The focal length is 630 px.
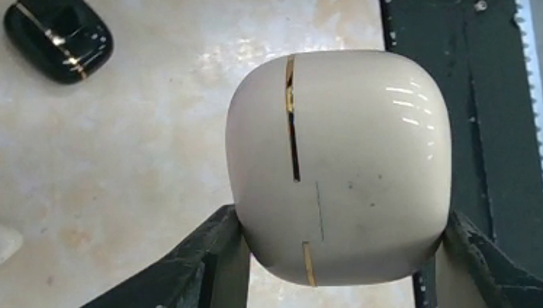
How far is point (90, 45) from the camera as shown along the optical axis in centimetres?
35.3

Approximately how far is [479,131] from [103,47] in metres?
0.263

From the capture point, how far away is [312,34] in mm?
419

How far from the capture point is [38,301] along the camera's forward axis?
13.66 inches

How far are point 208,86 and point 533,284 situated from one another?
31.3cm

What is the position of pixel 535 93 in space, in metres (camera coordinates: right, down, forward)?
(0.204, -0.047, 0.467)

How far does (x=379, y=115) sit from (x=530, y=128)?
389 mm

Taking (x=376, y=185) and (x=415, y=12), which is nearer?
(x=376, y=185)

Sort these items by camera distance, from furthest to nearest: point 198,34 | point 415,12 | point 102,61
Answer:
point 415,12 > point 198,34 > point 102,61

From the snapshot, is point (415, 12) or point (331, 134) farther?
point (415, 12)

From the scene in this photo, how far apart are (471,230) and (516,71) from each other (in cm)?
37.5

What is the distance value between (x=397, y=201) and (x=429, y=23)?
356 millimetres

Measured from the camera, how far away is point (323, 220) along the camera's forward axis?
12.2 centimetres

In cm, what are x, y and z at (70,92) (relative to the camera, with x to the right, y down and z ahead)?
(-11.2, -3.5, 36.7)

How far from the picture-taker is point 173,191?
0.377 m

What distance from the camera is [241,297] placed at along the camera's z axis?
0.138 m

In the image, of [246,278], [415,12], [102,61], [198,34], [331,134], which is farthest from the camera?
[415,12]

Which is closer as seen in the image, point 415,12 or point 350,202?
point 350,202

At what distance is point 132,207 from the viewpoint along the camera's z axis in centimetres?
36.9

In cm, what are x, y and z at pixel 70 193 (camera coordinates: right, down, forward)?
(-10.9, 2.2, 35.9)

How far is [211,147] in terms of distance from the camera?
387 mm

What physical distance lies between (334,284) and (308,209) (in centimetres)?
2.4

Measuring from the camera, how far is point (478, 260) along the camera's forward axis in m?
0.105
